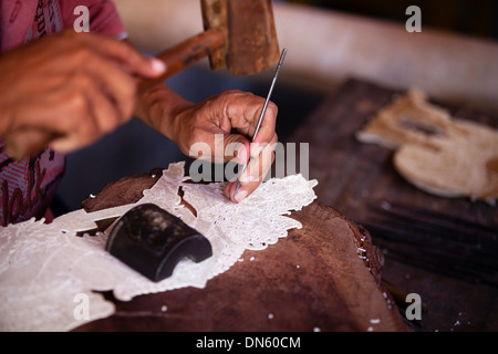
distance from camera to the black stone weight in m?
about 0.543 m
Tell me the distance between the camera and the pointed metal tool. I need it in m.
about 0.610 m
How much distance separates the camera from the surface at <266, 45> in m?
about 0.606 m
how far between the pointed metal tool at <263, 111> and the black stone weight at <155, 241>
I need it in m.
about 0.148 m
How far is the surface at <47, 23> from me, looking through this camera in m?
about 0.636 m
